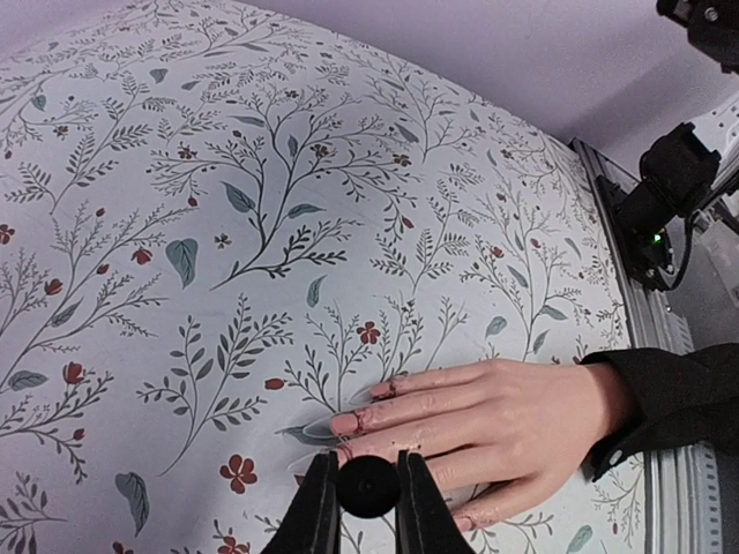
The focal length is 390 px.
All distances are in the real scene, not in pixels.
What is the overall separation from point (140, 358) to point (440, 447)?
0.487ft

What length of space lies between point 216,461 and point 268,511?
32 mm

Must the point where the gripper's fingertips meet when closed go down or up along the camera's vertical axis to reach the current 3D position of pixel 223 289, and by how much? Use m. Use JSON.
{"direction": "up", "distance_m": 0.042}

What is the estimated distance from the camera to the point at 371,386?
20.1 cm

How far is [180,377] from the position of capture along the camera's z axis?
0.555ft

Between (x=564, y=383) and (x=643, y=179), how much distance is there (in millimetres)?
345

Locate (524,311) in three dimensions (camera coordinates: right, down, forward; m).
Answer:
(0.118, 0.029, 0.276)

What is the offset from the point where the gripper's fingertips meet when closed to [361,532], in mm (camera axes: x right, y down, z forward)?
(-2, 67, 59)

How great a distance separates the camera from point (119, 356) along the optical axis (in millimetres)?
163

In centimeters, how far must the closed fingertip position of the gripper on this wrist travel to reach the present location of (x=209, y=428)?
10.0

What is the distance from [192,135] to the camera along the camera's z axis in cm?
26.9

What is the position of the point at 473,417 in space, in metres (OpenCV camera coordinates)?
(0.051, 0.069, 0.174)

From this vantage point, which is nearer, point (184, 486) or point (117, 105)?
point (184, 486)

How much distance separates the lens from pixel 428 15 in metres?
0.488

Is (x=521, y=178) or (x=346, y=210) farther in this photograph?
(x=521, y=178)

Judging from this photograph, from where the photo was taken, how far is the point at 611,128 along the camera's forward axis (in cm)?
55.4

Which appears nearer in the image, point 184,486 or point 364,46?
point 184,486

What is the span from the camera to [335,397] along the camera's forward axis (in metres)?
0.191

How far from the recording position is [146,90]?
286 millimetres

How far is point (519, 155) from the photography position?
437mm

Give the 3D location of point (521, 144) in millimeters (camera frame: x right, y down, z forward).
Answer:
(198, -162, 459)

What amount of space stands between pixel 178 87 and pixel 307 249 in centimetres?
21.2

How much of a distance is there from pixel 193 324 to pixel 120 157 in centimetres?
14.6

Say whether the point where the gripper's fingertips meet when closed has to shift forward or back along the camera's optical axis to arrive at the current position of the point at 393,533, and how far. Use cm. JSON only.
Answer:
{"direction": "back", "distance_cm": 3.4}

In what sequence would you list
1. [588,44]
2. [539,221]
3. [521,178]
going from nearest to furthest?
[539,221] → [521,178] → [588,44]

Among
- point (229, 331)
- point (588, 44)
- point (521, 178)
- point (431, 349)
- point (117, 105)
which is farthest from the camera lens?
point (588, 44)

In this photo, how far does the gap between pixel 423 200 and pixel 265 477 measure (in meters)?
0.235
